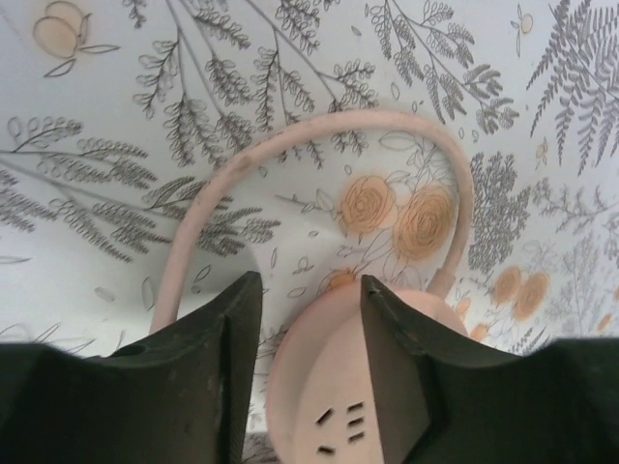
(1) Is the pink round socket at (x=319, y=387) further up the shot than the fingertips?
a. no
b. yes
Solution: a. no
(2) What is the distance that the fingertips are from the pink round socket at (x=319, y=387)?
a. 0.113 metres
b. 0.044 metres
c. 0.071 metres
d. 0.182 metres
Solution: b. 0.044 metres
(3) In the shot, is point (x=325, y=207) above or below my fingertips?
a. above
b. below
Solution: a. above
